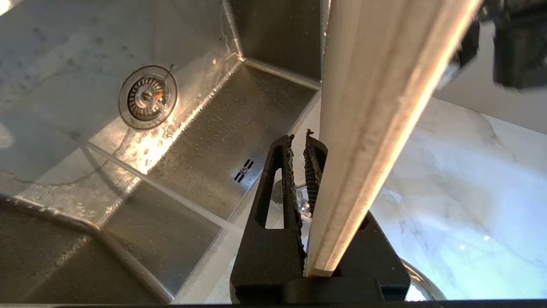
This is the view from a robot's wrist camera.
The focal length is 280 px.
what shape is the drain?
round

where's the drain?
in the bottom of the sink

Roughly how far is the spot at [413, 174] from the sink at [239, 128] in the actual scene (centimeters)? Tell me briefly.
Approximately 38.0 cm.

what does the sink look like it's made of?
It looks like shiny stainless steel.

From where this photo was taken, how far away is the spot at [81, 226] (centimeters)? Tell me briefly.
The depth is 44.8 cm.

